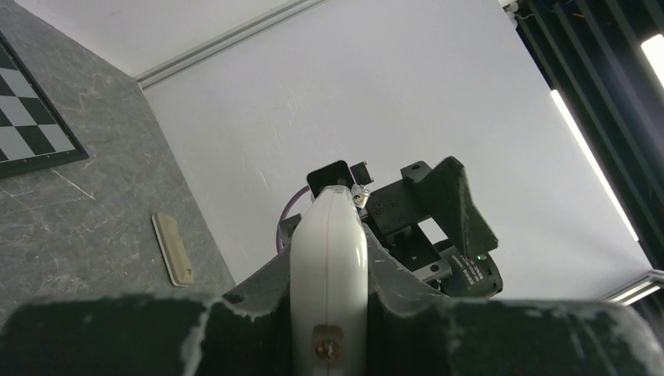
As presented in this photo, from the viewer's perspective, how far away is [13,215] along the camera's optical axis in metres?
0.33

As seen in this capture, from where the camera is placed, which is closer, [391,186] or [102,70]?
[391,186]

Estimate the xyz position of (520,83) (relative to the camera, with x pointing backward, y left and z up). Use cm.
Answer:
(-87.2, -47.5, 27.4)

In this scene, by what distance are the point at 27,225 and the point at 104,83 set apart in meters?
0.41

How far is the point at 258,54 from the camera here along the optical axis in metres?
0.87

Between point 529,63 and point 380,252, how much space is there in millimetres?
973

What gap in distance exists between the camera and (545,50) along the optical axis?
2250mm

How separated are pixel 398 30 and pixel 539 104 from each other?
412 mm

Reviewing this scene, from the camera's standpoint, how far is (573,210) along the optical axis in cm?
84.9

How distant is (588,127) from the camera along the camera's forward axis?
7.146 ft

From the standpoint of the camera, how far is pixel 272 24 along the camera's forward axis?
87.2 centimetres

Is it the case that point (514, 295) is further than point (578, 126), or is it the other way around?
point (578, 126)

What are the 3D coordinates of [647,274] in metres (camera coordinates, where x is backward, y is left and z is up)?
(-0.841, -0.780, -0.215)

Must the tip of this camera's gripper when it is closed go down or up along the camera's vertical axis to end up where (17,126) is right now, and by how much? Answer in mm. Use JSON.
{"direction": "up", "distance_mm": 86}

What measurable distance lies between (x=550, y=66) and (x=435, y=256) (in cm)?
255.0

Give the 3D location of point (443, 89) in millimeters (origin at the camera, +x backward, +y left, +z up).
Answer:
(-868, -273, 255)

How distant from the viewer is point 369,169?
852mm

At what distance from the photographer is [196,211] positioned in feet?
2.56

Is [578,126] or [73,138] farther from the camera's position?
[578,126]

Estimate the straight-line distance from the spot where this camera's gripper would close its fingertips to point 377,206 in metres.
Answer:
0.13

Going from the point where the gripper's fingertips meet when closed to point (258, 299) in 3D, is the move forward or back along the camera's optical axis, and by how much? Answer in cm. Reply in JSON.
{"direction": "back", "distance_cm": 7.4}

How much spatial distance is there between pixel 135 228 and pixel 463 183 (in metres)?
0.51

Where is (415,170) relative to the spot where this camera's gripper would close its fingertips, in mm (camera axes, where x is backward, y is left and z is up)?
(-131, -66, 34)

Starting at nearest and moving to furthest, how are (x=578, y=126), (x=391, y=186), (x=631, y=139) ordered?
(x=391, y=186), (x=631, y=139), (x=578, y=126)

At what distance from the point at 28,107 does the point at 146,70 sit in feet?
1.63

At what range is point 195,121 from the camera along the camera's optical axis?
855 mm

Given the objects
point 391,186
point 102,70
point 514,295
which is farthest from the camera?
point 514,295
